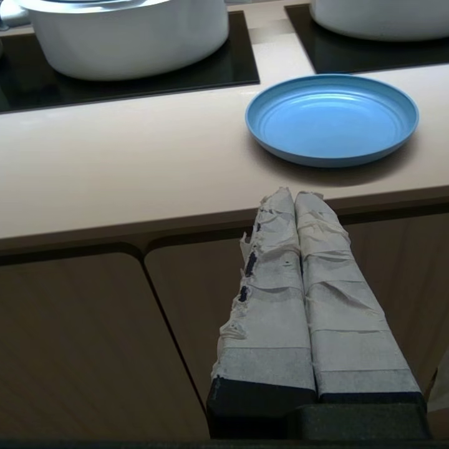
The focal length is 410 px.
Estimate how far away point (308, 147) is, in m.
0.457
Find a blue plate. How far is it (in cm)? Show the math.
Position in the image: (330, 120)
Edges: (246, 120), (418, 120)
Apparent span = 418 - 246 = 172 px
Real span ≈ 19.4 cm
Distance = focal length * real span / apparent span = 410 * 19.4 / 172 = 46.2 cm
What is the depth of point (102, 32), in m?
0.554
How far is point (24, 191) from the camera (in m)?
0.448
